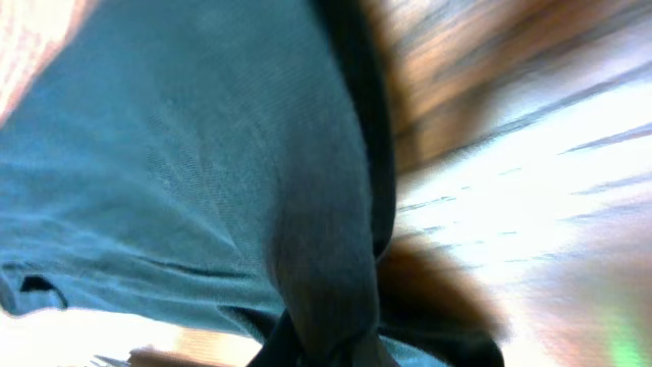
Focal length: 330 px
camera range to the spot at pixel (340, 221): 93 millimeters
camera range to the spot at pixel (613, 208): 72 millimeters
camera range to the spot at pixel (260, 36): 71 millimeters
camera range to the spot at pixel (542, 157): 70 millimeters
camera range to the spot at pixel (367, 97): 73 millimeters
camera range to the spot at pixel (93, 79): 99 millimeters
